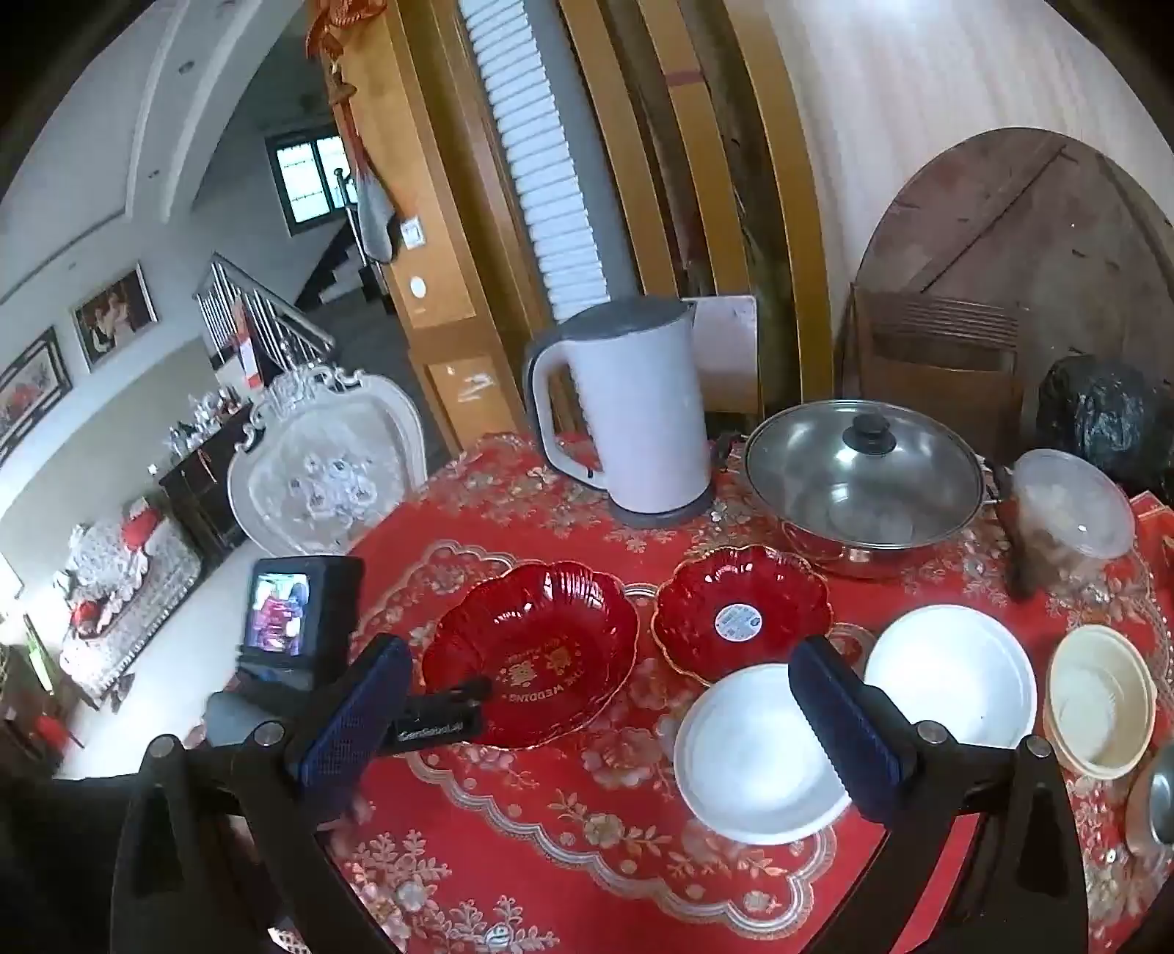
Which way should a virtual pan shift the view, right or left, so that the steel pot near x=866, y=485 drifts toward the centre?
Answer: right
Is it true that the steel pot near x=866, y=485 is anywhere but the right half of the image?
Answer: no
